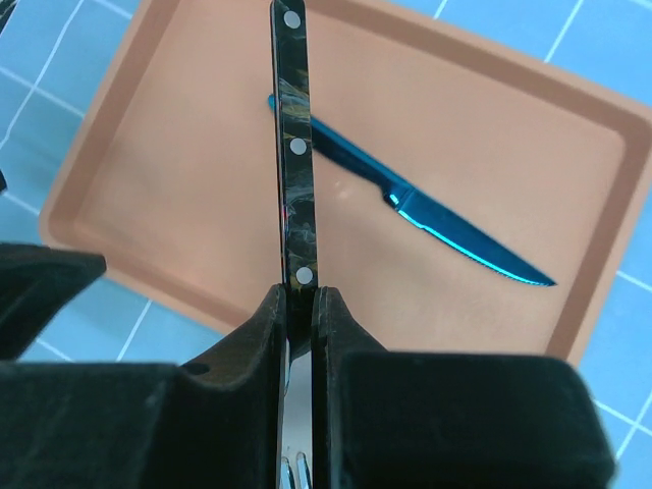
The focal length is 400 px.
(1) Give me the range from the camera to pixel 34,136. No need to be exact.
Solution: Roughly 30cm
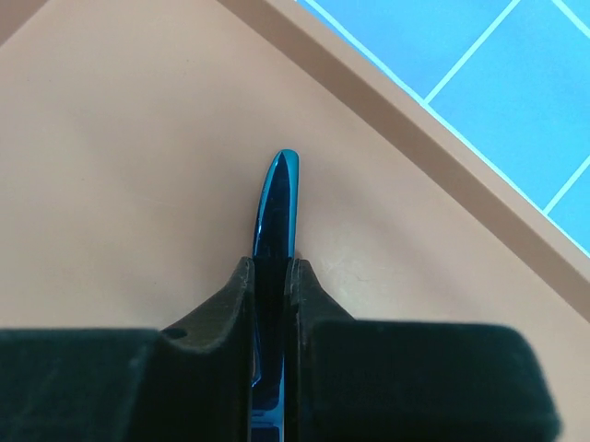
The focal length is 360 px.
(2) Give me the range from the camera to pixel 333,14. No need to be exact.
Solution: Roughly 18cm
